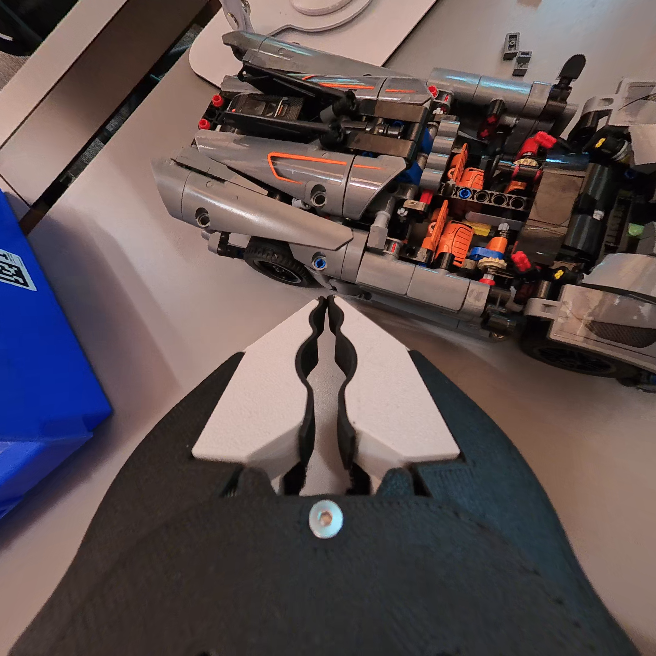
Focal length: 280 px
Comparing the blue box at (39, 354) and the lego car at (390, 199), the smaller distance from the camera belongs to the lego car.
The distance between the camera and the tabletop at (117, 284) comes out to 21.9cm.
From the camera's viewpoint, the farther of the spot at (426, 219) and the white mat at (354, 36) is the white mat at (354, 36).
